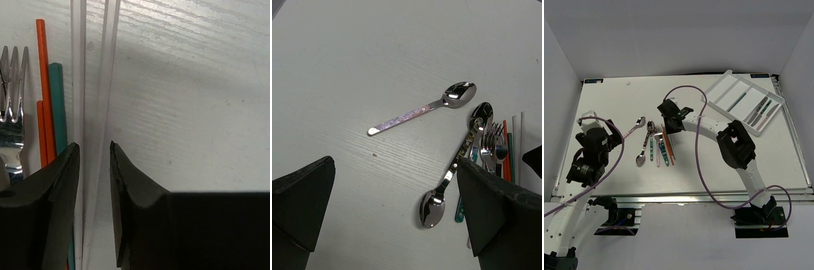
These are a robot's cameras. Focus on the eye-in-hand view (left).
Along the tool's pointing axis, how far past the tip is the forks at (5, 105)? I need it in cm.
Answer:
Something like 1.9 cm.
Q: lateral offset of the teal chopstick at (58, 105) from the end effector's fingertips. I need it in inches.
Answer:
Should be 0.9 in left.
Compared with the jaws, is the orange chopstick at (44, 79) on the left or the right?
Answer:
Should be left.
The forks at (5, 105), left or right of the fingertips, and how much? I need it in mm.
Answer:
Roughly 52 mm left for the forks at (5, 105).
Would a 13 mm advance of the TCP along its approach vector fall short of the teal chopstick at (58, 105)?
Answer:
Yes
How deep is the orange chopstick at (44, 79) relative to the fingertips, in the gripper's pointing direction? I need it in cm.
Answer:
About 3.5 cm.
